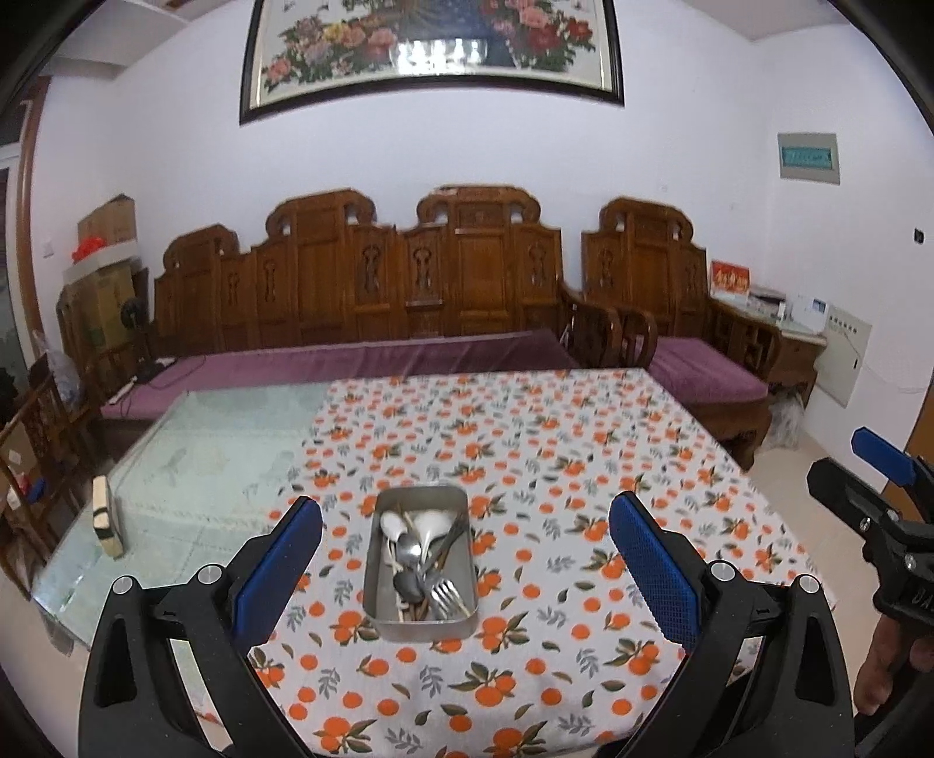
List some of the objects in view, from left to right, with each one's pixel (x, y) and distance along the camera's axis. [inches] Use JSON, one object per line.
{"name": "wooden sofa", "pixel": [331, 291], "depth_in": 56.7}
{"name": "metal tray", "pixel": [379, 604], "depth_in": 14.4}
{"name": "white spoon", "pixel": [392, 526], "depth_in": 17.4}
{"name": "metal spoon", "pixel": [406, 583], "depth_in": 14.5}
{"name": "metal spoon", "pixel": [408, 549], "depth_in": 16.3}
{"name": "white spoon", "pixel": [431, 525], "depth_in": 18.2}
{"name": "metal fork", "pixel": [448, 600], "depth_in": 14.5}
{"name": "wooden sofa", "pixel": [643, 261], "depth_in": 57.2}

